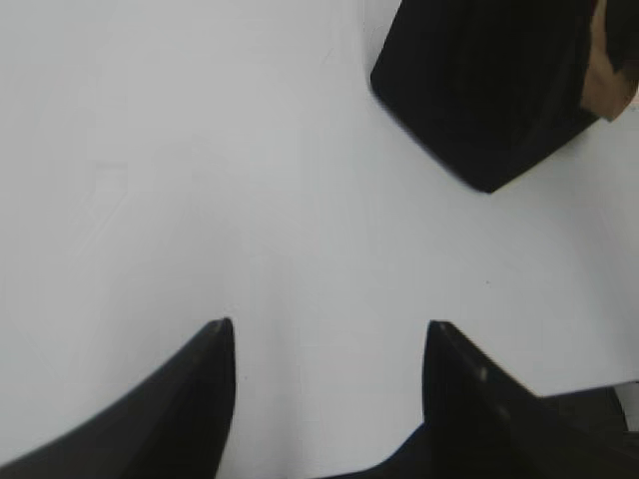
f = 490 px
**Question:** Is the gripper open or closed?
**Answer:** It is open

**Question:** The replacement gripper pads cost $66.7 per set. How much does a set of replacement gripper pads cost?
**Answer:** A set of replacement gripper pads costs $66.7.

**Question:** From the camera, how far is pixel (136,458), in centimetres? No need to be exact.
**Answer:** 7

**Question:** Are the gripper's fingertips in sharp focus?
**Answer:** No, the dark fingertips at the bottom of the photo look blurry.

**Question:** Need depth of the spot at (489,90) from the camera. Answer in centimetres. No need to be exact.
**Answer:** 35

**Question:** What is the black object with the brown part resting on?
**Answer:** A white surface

